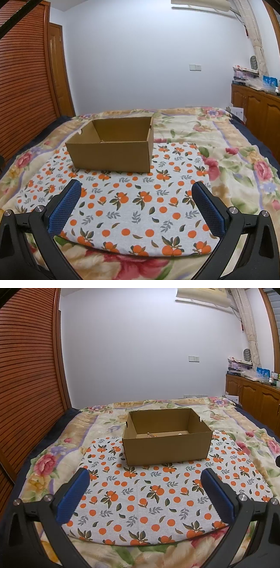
1. How far back from the lens is the open cardboard box seen at (167, 448) (centimetres)?
43.4
2. Need depth of the spot at pixel (205, 524) from the camera. I need it in centimetres.
24.0
3. How far off is the spot at pixel (205, 475) from whoever took this picture (centimetres)?
10.0
4. Depth of the spot at pixel (92, 344) from the viewer (centimetres)?
156.9
5. depth check: the spot at pixel (247, 355) vs the orange-print cloth seen at (147, 495), which is farther
spot at pixel (247, 355)
